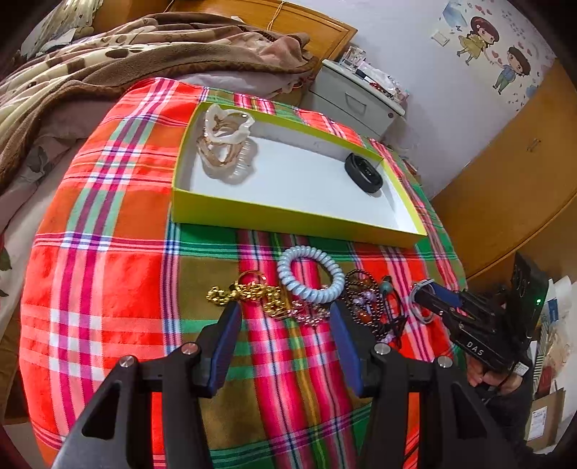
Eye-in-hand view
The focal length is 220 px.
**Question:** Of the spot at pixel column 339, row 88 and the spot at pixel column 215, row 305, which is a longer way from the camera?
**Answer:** spot at pixel column 339, row 88

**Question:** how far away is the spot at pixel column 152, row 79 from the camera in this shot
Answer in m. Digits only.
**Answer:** 0.221

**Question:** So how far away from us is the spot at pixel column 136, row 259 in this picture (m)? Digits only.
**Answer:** 0.121

